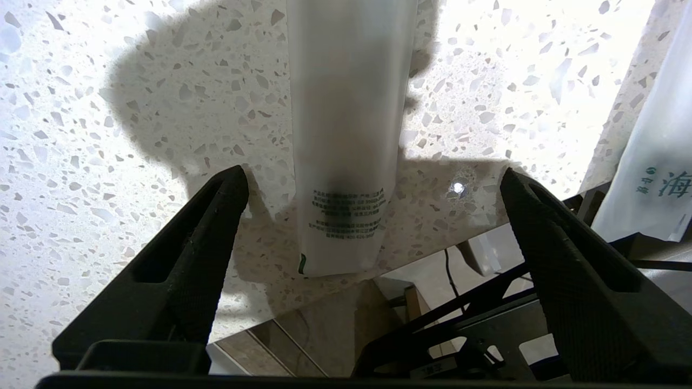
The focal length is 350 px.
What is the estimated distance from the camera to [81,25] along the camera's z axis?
0.346 ft

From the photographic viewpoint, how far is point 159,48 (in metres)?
0.11

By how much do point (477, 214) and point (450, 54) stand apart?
0.203ft

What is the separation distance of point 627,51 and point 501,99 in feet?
0.13

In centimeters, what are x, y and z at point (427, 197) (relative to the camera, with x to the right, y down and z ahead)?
(3.1, 0.0, 13.4)

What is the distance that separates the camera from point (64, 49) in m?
0.11

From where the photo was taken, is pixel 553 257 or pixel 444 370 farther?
pixel 444 370

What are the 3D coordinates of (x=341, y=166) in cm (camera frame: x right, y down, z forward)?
(-0.1, -0.9, 10.8)

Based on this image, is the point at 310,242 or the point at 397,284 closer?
the point at 310,242

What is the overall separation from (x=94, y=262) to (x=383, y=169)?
0.13 m

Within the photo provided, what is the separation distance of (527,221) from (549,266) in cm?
1.7

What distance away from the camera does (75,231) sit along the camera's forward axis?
144 mm

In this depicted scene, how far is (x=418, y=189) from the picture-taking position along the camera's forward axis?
13.3cm

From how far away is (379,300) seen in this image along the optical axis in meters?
1.30

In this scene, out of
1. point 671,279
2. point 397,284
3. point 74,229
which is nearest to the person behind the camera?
point 74,229

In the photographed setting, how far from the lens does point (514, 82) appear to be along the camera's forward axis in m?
0.11

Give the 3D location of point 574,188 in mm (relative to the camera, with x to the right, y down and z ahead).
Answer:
(87, -3, 132)

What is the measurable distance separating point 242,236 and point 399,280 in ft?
4.17

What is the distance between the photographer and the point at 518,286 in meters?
0.28

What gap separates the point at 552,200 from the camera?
0.348ft

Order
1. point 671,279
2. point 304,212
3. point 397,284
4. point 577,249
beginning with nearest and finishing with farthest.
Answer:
point 577,249 → point 304,212 → point 671,279 → point 397,284

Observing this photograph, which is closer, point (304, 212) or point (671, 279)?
point (304, 212)

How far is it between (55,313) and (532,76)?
22.9 centimetres
